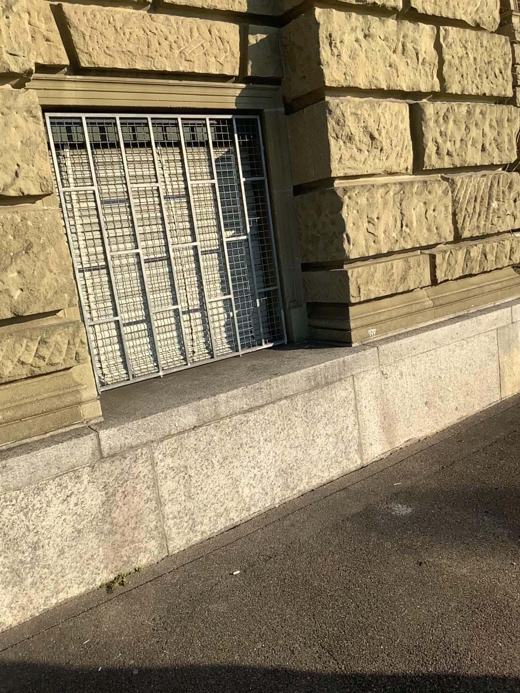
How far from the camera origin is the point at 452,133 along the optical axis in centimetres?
410

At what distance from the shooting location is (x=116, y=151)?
333 cm

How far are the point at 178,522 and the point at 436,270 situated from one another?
2.51 meters

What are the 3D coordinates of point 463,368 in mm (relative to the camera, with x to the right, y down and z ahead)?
(1467, 210, 4125)

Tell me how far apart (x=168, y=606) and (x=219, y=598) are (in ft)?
0.72

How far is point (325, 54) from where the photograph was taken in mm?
3418

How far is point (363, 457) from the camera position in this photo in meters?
3.61

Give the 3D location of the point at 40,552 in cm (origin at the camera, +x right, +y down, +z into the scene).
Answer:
(-94, 92, 247)

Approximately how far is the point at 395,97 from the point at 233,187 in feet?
4.00

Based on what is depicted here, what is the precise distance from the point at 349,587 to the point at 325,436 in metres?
1.09

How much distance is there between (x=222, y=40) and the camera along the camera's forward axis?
3355 millimetres

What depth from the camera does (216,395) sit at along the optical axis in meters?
2.94

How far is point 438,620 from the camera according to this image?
2172 millimetres

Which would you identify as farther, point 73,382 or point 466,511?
point 466,511

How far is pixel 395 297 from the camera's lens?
3.90 m

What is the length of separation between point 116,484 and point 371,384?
171cm

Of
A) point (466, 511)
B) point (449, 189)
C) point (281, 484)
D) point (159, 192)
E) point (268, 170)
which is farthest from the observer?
point (449, 189)

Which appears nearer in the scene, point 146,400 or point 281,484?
point 146,400

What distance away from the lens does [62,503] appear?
8.27 ft

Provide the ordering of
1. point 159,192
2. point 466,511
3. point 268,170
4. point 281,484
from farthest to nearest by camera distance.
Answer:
point 268,170 → point 159,192 → point 281,484 → point 466,511

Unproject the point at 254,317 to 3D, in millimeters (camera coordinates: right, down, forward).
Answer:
(-29, -154, 3988)

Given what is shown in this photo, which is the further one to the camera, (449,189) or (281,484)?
(449,189)

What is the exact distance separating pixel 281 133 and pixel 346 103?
0.47 m
